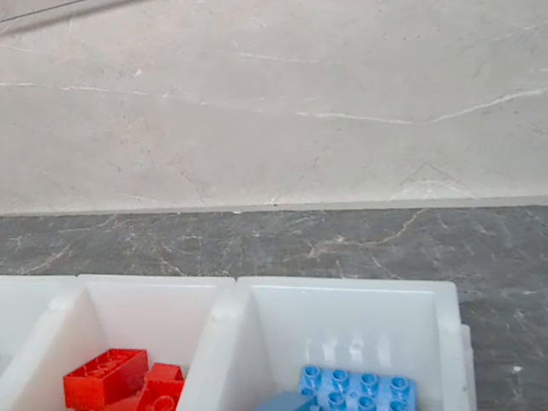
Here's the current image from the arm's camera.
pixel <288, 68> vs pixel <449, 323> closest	pixel <449, 323>
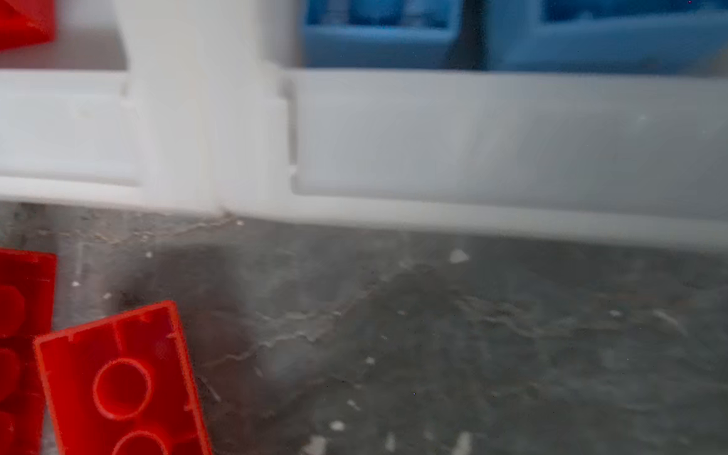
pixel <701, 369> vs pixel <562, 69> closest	pixel <562, 69>
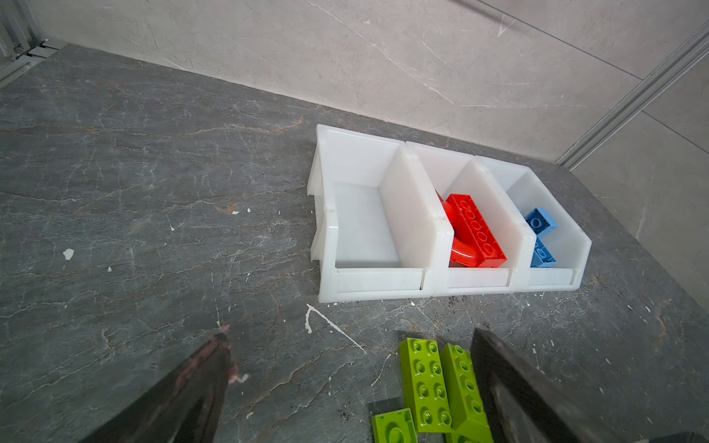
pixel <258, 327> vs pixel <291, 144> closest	pixel <258, 327>
